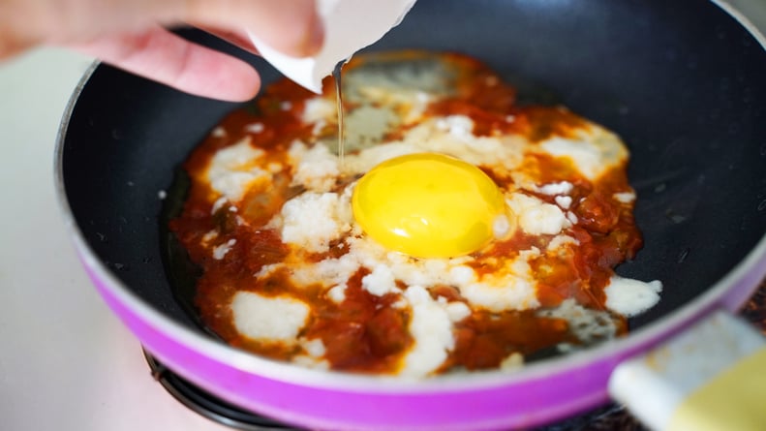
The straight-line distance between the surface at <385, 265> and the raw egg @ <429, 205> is 2 cm.
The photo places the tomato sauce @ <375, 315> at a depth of 28 cm.
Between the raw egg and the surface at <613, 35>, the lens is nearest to the raw egg.
